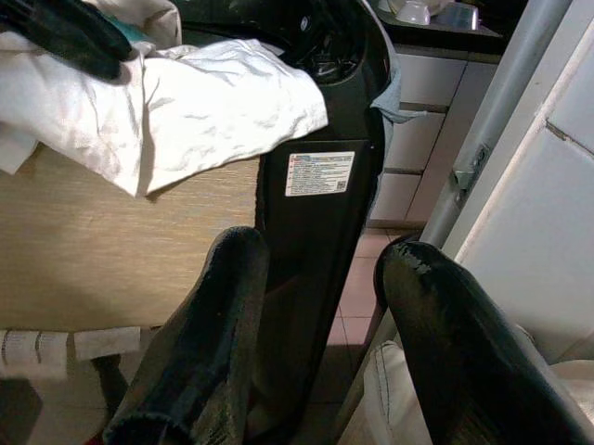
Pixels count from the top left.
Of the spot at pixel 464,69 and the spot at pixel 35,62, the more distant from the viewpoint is the spot at pixel 464,69.
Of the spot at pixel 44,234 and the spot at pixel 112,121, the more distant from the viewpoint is the spot at pixel 44,234.
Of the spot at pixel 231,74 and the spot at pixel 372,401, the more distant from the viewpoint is the spot at pixel 231,74.
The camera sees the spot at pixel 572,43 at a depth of 9.4 inches.
